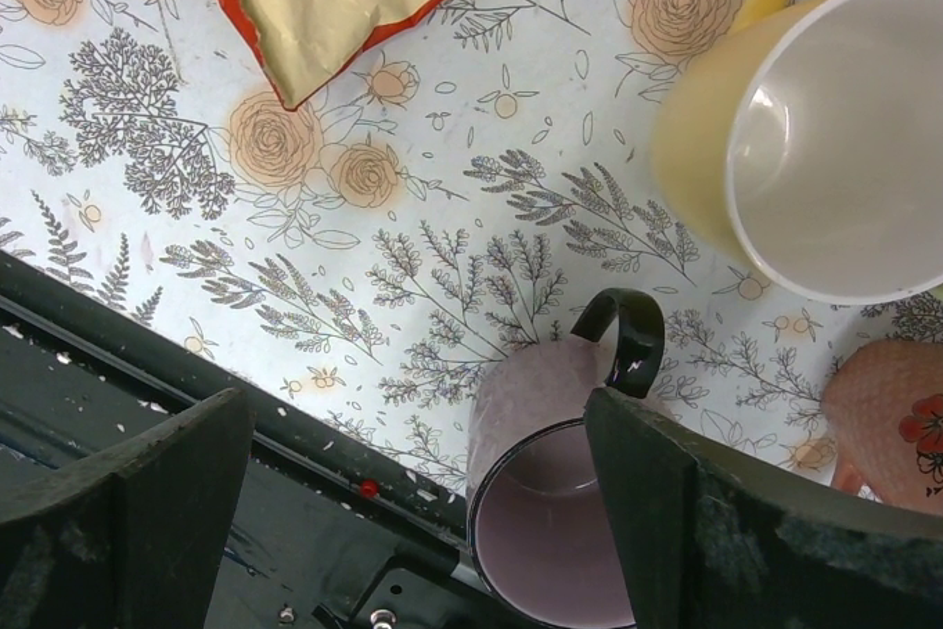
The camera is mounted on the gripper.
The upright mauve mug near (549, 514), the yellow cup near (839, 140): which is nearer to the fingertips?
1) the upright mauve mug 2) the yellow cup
1)
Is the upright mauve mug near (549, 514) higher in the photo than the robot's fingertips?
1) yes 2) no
2)
